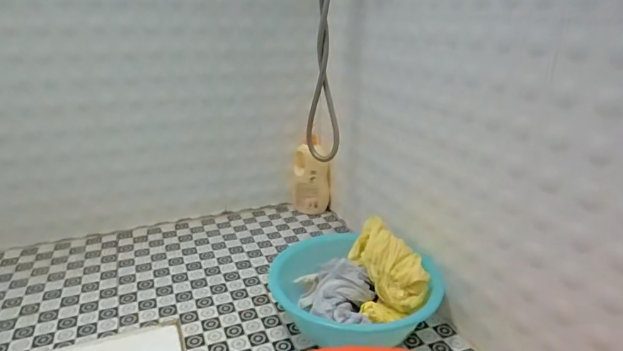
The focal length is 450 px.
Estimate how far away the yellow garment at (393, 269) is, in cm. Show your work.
Opposite edges: (376, 216), (376, 323)
Real span: about 20.0 cm
Span in the image = 323 - 216 = 107 px
Depth = focal length * real span / span in the image = 450 * 20.0 / 107 = 84.1 cm
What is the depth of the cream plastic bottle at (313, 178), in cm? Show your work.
Opposite edges: (306, 144), (306, 213)
Real span: about 19.0 cm
Span in the image = 213 - 144 = 69 px
Depth = focal length * real span / span in the image = 450 * 19.0 / 69 = 123.9 cm
